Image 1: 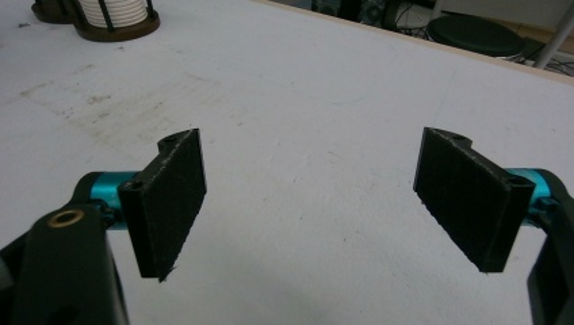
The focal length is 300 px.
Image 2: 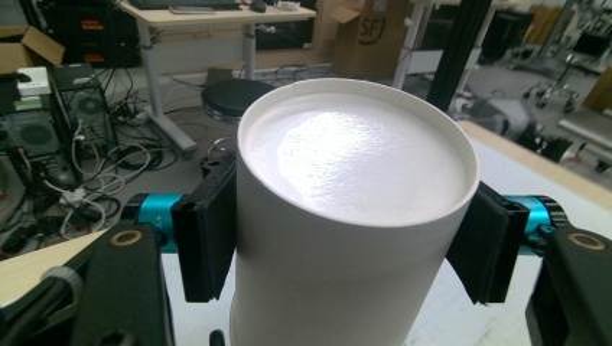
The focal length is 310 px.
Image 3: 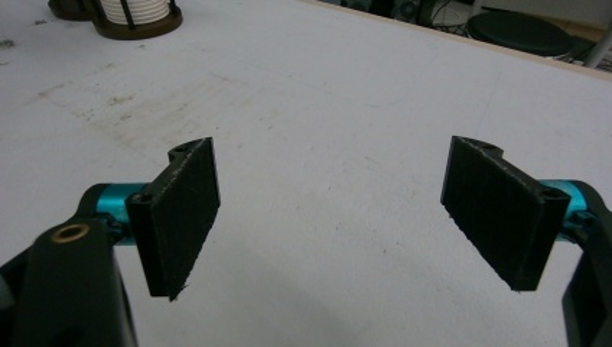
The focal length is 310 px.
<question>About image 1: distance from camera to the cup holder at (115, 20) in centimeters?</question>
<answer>I'd estimate 37.6 centimetres.</answer>
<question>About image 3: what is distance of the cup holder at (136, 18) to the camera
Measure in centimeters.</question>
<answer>About 37.7 centimetres.</answer>
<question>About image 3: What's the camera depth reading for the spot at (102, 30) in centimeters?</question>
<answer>Close to 38.1 centimetres.</answer>
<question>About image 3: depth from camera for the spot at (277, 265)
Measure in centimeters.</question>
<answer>I'd say 17.8 centimetres.</answer>
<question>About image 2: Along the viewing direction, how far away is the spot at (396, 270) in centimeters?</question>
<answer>I'd say 7.0 centimetres.</answer>
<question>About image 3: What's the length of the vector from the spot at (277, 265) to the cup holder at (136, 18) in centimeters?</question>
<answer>approx 36.5 centimetres</answer>
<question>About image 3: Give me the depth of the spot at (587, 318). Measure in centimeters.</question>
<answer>About 6.3 centimetres.</answer>
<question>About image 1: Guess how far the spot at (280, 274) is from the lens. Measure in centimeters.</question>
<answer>17.0 centimetres from the camera.</answer>
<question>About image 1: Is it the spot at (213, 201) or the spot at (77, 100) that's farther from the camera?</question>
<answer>The more distant is the spot at (77, 100).</answer>
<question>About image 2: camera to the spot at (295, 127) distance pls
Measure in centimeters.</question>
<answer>Roughly 8.8 centimetres from the viewpoint.</answer>
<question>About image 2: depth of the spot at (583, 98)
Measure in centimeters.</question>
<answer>Around 281.2 centimetres.</answer>
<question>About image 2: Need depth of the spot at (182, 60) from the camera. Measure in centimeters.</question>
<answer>Maybe 165.1 centimetres.</answer>
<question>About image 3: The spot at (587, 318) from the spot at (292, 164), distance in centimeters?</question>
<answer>Roughly 18.9 centimetres.</answer>
